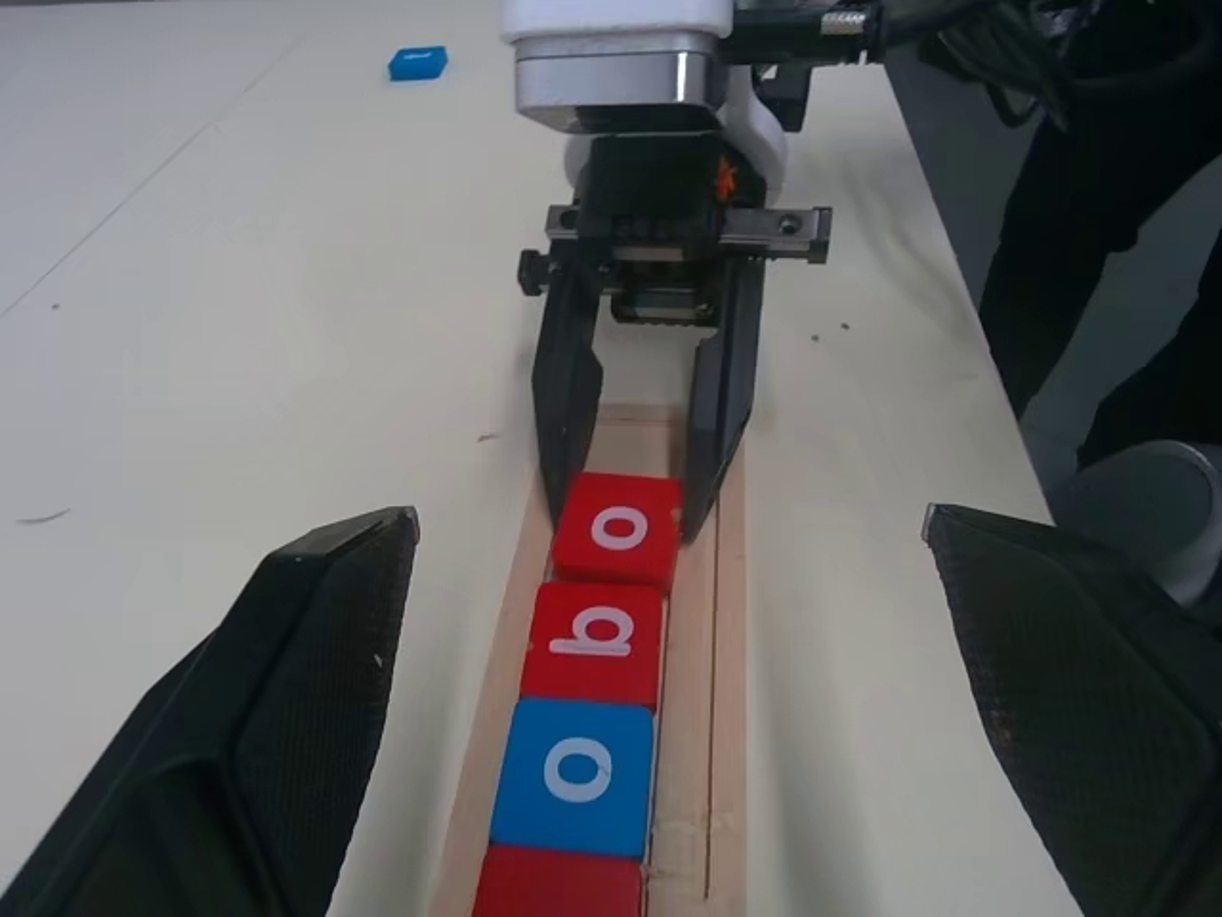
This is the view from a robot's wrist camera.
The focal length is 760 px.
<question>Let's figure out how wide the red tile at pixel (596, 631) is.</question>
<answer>Approx. 2.9 centimeters.</answer>
